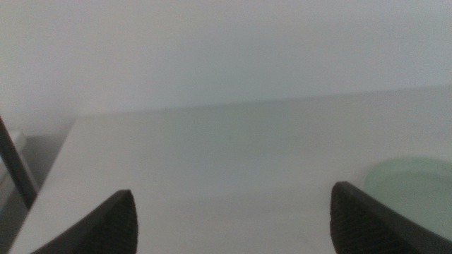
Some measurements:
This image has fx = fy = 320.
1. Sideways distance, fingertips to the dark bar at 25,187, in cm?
Left by 28.9 centimeters.
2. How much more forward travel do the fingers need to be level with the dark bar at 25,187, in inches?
11.7 inches.
